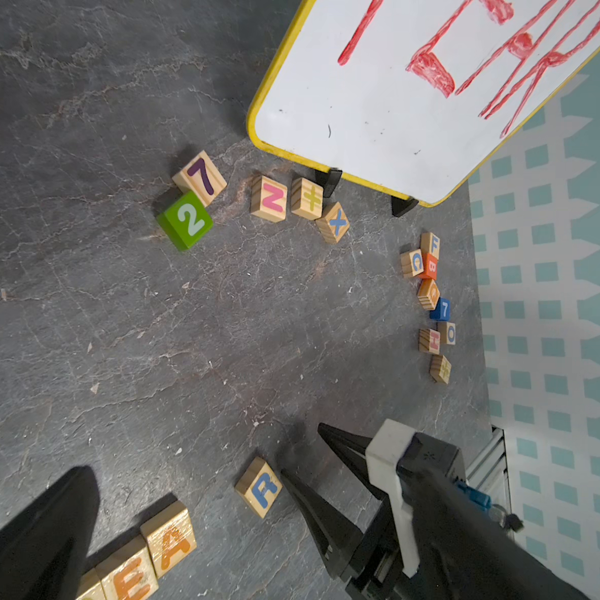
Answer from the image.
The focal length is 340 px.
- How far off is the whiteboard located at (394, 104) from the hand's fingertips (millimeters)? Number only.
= 318
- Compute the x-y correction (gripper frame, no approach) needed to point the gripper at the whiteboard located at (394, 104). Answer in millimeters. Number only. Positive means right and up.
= 126, 93
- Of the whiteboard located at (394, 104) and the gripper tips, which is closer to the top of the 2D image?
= the whiteboard located at (394, 104)
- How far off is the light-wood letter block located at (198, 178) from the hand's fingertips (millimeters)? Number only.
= 208
